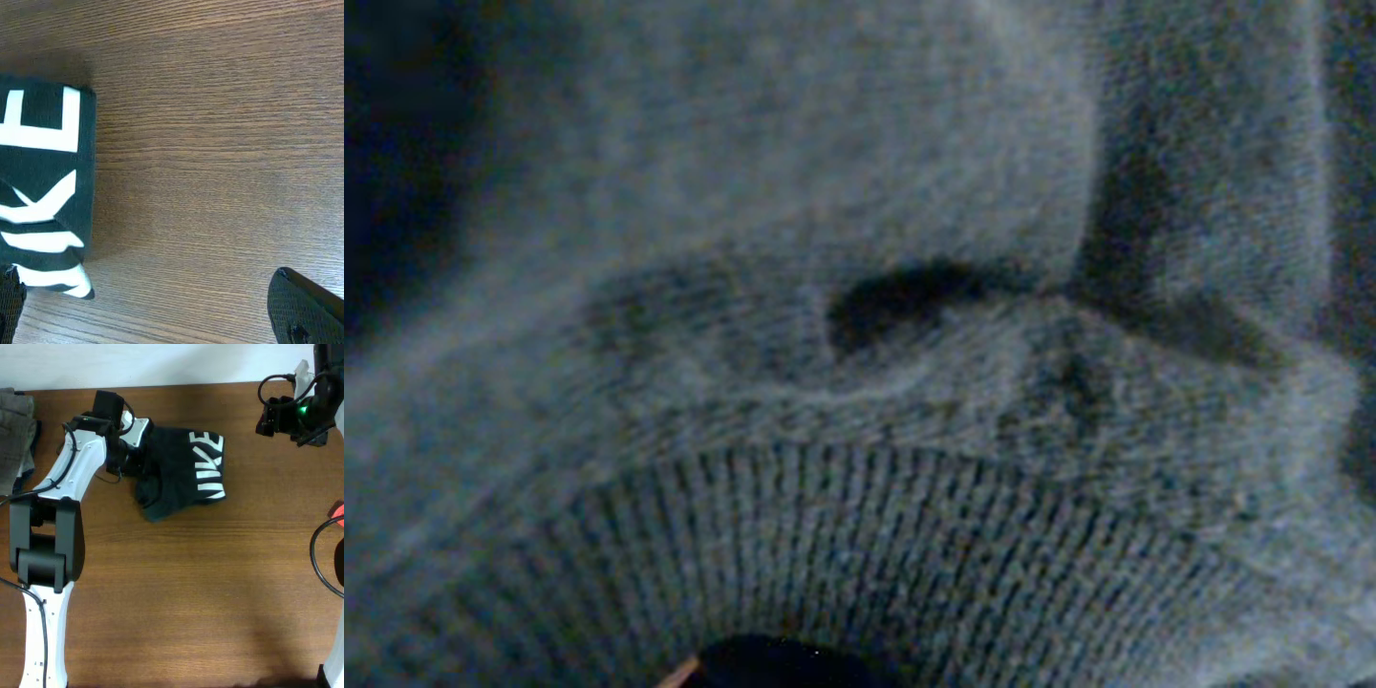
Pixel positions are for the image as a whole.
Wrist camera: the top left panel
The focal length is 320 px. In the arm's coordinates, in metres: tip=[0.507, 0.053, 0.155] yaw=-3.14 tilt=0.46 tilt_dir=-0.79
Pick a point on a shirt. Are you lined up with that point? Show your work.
Shirt: at (0, 167)
Going straight down, the gripper lands at: (215, 189)
Gap right in the image ≈ -0.136 m
Gap up in the image ≈ 0.019 m
Image right, in the arm's axes = (cos(yaw), sin(yaw)) = (cos(-3.14), sin(-3.14)) = (-1.000, -0.002)
Image up, in the arm's axes = (-sin(yaw), cos(yaw)) = (0.002, -1.000)
Move = gap right × image right + gap up × image up = -0.136 × (-1.000, -0.002) + 0.019 × (0.002, -1.000) = (0.136, -0.019) m
Goal = tip + move = (0.507, 0.053) + (0.136, -0.019) = (0.643, 0.034) m
Length of the move = √(0.136² + (-0.019)²) = 0.137 m
Lined up (within 0.02 m)? 0.137 ≥ 0.02, so no
